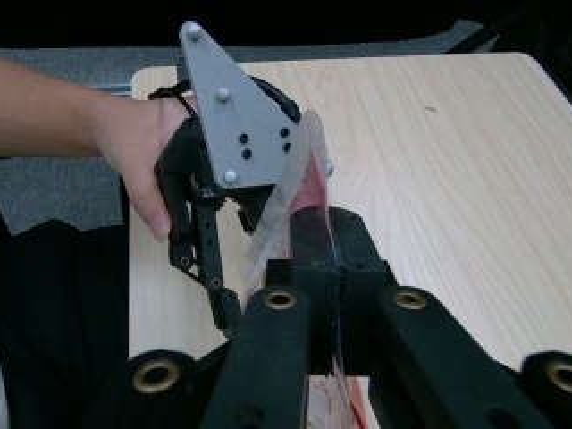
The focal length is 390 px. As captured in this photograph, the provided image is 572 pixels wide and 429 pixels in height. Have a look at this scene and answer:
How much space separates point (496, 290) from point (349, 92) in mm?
297

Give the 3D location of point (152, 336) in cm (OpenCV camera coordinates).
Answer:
(-11.3, 10.4, 32.9)

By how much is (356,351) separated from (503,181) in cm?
45.1

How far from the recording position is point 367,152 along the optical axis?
1.500 ft

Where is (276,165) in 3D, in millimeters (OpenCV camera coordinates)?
(-5, -24, 190)

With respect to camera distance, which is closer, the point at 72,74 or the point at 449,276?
the point at 449,276

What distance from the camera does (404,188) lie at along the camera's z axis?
43.4cm

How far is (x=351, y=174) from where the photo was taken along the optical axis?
1.440ft

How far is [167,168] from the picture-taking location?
0.221 meters

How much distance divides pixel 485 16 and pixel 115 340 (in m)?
1.492

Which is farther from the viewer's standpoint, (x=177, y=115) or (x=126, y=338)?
(x=126, y=338)

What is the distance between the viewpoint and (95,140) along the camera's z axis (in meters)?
0.271

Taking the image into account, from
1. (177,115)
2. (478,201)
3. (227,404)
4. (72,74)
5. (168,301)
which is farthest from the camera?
(72,74)

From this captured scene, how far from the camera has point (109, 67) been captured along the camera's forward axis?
53.17 inches

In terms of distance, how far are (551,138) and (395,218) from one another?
10.49 inches

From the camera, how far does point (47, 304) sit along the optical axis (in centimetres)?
39.9

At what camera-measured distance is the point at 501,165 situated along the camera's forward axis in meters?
0.467
